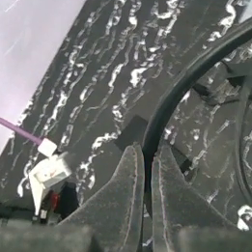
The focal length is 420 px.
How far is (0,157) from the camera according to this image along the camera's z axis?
960 mm

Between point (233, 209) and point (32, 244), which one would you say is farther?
point (233, 209)

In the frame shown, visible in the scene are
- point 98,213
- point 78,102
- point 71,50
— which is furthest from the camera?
point 71,50

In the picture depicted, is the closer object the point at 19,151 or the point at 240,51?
the point at 240,51

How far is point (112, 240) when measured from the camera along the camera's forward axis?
7.0 cm

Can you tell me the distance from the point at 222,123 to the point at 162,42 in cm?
22.5

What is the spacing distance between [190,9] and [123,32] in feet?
0.519

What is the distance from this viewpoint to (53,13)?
3.217 ft

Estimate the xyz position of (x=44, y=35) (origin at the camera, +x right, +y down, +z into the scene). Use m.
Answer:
(-0.190, -0.213, 0.982)

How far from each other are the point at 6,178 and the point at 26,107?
0.164 meters

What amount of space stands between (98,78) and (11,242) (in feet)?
2.791

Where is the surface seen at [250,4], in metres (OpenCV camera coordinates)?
(0.208, -0.203, 0.673)

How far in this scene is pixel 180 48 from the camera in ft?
2.569

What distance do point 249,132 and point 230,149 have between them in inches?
1.56

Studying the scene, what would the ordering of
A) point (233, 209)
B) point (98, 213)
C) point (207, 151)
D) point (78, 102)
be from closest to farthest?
point (98, 213) → point (233, 209) → point (207, 151) → point (78, 102)

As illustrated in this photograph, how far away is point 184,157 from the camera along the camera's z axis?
68.6 cm

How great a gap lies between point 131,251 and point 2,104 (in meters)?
0.946

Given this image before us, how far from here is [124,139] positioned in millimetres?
755

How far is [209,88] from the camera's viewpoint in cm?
71.5

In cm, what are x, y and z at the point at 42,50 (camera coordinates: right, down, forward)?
(-19.5, -17.8, 98.9)

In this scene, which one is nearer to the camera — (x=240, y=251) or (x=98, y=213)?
(x=240, y=251)

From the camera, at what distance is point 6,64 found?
3.098 feet

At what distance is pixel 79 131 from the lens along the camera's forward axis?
850mm
